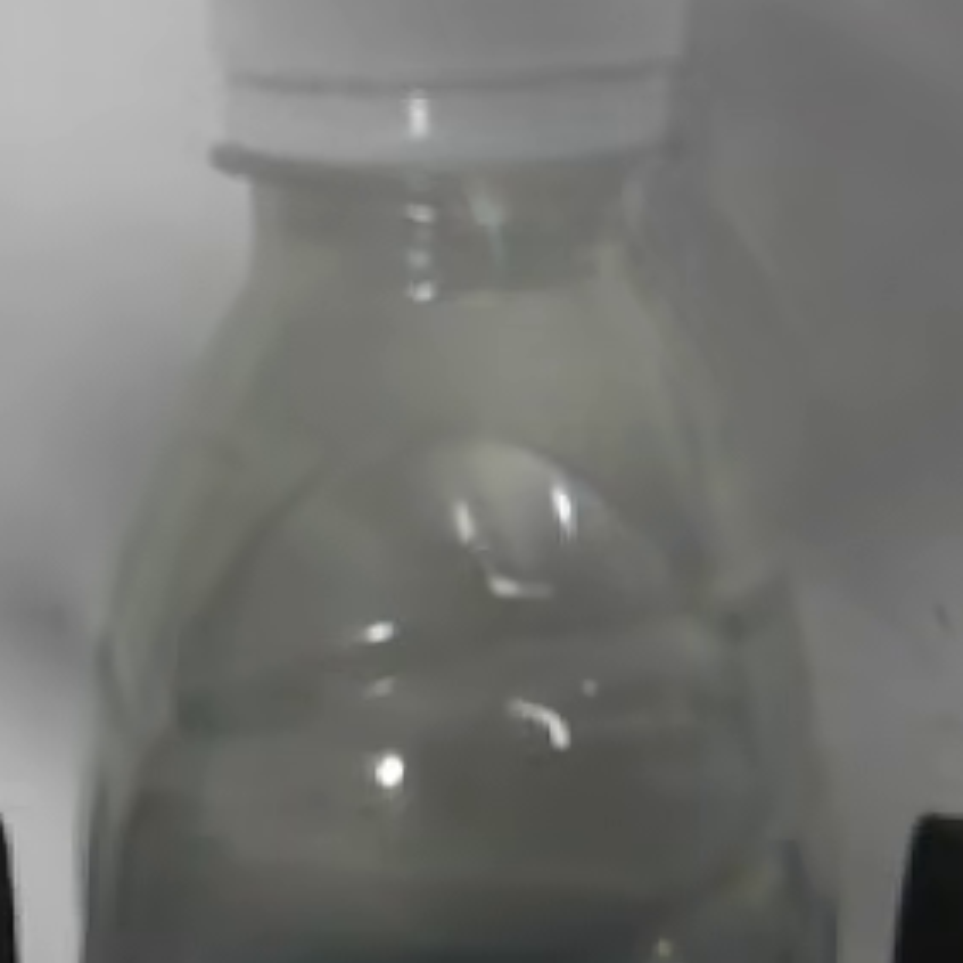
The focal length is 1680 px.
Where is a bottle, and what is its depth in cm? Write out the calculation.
Pixel: (462, 752)
Edge pixels: (107, 621), (793, 621)
Size in the image = 793 − 107 = 686 px
True size ≈ 6.5 cm
Depth = focal length × true size / size in the image = 1680 × 6.5 / 686 = 15.9 cm
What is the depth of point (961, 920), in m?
0.10
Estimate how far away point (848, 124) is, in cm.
14.3
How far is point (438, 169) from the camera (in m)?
0.14
